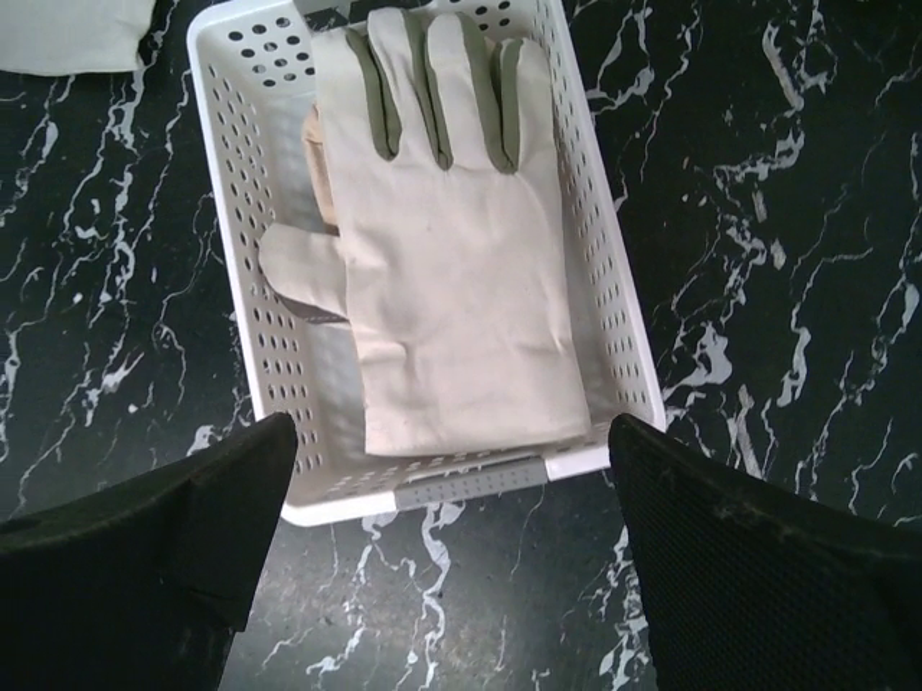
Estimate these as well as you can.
Operator: Would a gripper entering from the right border of the photo reach the basket @ (251, 58) sooner than one entering from the left border?
Robot: no
Operator: If something struck the basket @ (251, 58) on its right as seen in the photo, would the basket @ (251, 58) move toward the middle or the edge of the frame?
Robot: the edge
